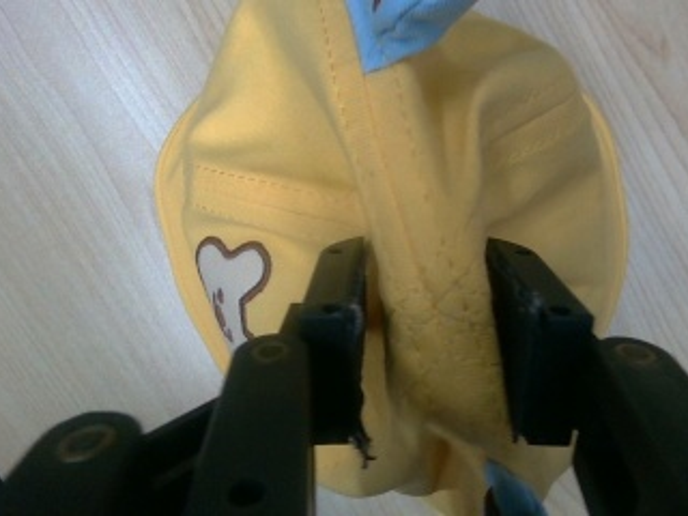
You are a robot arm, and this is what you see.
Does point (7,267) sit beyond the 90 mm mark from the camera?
yes

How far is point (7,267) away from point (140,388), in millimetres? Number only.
77

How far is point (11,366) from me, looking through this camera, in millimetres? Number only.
217

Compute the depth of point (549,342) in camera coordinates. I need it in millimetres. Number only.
71

